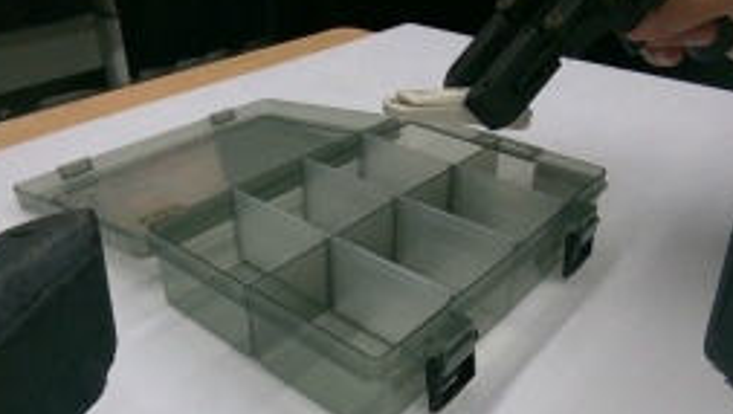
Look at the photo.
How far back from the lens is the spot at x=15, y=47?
1.576 metres
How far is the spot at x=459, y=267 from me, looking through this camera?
0.292 metres
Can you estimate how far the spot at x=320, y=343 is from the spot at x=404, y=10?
1.273 metres
